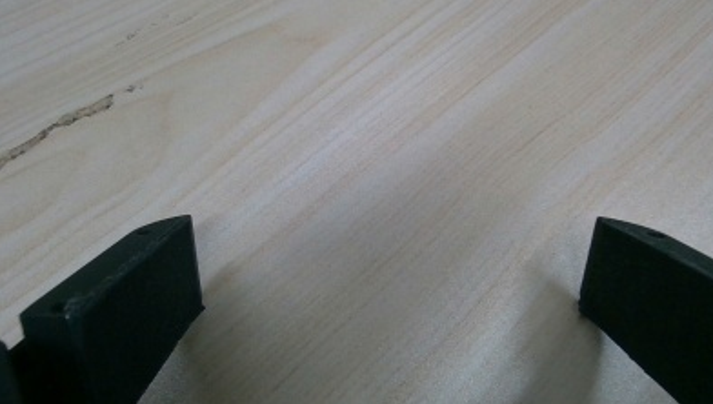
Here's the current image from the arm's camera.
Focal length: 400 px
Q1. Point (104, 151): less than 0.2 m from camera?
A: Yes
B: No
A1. A: Yes

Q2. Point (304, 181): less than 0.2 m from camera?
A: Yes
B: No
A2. A: Yes

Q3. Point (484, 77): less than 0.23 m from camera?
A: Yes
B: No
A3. A: Yes

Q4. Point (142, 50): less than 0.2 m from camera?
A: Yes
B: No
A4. A: Yes

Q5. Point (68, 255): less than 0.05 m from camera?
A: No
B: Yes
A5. A: No

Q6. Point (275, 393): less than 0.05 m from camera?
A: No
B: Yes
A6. A: No

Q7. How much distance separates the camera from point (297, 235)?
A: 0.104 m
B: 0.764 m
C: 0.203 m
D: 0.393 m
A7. A: 0.104 m

